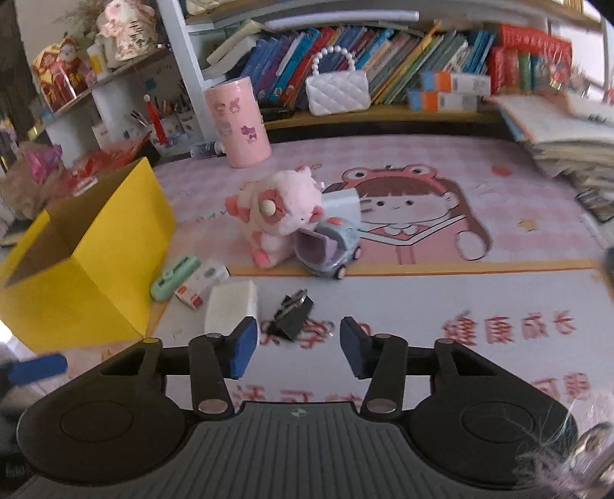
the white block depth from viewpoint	23.3 cm
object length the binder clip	4.5 cm
